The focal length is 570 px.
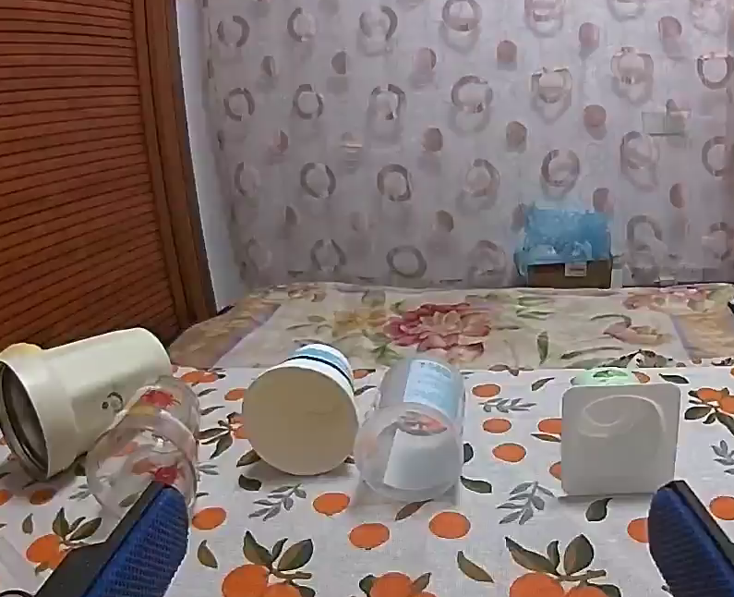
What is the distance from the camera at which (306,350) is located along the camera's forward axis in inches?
15.17

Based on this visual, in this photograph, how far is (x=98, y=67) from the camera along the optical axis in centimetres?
116.6

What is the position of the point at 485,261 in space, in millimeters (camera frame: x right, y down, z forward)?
(466, -147, 2221)

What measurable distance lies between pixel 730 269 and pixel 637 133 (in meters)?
0.64

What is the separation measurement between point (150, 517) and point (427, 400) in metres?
0.21

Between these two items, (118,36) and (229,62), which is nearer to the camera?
(118,36)

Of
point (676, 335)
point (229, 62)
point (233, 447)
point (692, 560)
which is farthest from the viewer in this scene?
point (229, 62)

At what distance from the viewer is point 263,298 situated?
157.9cm

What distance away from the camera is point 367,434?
12.07 inches

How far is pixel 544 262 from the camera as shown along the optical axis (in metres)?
2.00

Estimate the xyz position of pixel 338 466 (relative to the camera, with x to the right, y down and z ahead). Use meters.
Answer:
(-0.019, 0.103, 0.342)

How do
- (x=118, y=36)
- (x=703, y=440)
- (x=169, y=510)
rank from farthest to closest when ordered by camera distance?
1. (x=118, y=36)
2. (x=703, y=440)
3. (x=169, y=510)

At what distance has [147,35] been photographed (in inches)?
51.44

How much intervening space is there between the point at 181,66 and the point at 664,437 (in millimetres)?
2441

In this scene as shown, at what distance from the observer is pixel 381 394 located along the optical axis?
319mm

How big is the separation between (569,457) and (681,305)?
3.953 feet

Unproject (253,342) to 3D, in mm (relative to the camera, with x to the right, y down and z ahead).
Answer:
(-257, 97, 1265)

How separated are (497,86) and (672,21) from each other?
734 mm

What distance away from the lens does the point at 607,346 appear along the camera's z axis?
3.604 ft

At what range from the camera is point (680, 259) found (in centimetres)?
194.3

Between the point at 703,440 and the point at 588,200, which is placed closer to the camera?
the point at 703,440

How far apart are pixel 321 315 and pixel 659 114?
57.08 inches

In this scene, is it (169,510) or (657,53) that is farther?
(657,53)
